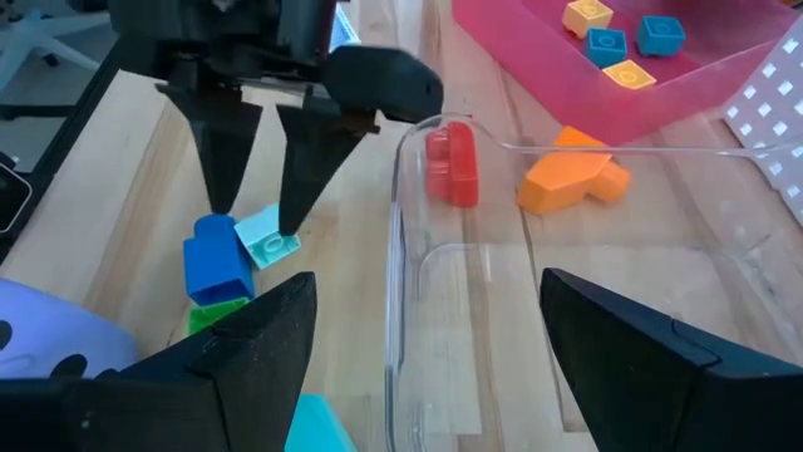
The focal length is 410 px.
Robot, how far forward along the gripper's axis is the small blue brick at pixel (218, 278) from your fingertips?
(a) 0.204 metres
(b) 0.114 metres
(b)
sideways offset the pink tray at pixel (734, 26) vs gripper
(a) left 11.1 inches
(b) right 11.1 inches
(b)
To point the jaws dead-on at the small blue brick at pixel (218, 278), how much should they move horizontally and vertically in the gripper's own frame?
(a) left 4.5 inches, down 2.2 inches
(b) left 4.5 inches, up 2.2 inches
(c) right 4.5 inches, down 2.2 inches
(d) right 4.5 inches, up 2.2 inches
(a)
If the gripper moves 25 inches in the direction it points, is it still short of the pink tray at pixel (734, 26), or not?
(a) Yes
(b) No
(b)
